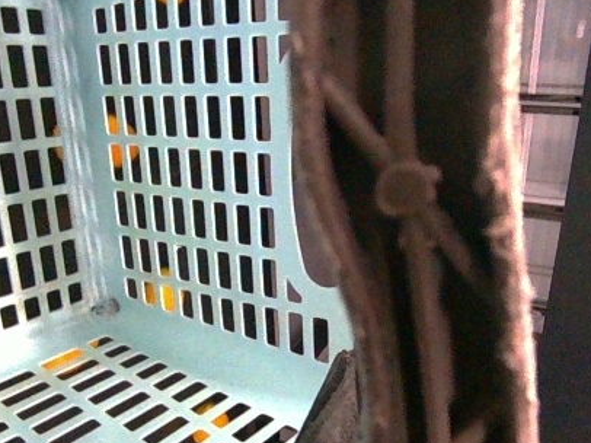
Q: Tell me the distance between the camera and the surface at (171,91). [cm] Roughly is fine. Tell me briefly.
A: That's 30 centimeters.
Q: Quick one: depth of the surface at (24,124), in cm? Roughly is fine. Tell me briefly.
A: Depth: 31 centimeters.
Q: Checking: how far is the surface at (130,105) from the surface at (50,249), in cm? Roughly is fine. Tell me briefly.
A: Best guess: 9 centimeters.
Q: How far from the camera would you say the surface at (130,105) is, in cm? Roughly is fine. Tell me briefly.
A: 32 centimeters from the camera.
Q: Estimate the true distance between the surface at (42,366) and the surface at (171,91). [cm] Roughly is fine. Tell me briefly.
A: Best guess: 17 centimeters.
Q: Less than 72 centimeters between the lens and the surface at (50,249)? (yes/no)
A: yes
